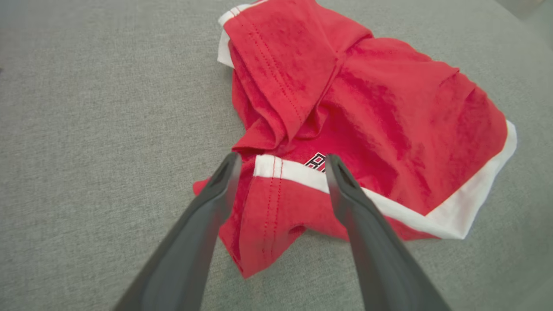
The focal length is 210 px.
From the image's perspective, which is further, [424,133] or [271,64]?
[424,133]

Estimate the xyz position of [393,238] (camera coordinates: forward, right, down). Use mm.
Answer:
(63, 36, 28)

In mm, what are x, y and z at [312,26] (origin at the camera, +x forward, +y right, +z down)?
(138, 24, -80)

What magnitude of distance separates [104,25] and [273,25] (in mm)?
198

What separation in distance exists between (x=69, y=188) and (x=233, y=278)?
0.128m

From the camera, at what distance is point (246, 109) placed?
160 millimetres

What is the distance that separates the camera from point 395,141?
6.73 inches

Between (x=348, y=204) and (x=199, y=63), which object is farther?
(x=199, y=63)

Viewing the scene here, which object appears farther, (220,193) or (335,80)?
(335,80)

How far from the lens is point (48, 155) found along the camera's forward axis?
14.6cm

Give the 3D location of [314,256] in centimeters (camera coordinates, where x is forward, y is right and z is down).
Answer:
(14.8, 2.7, 7.7)

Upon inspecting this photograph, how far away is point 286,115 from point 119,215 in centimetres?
13.0

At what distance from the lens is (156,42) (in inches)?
8.10

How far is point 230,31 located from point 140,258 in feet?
0.521

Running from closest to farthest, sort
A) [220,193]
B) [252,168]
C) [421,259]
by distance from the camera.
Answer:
1. [220,193]
2. [252,168]
3. [421,259]

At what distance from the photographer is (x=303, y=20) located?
5.36 inches

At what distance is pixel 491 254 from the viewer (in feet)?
0.570

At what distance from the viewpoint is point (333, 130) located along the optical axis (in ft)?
0.555

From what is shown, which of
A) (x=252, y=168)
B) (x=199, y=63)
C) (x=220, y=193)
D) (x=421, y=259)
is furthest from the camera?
(x=199, y=63)

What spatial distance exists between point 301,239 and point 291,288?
3.1cm

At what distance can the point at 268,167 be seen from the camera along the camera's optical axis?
0.123 meters

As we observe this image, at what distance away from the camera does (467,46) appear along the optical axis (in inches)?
11.37

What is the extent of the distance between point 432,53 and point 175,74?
30.4 centimetres
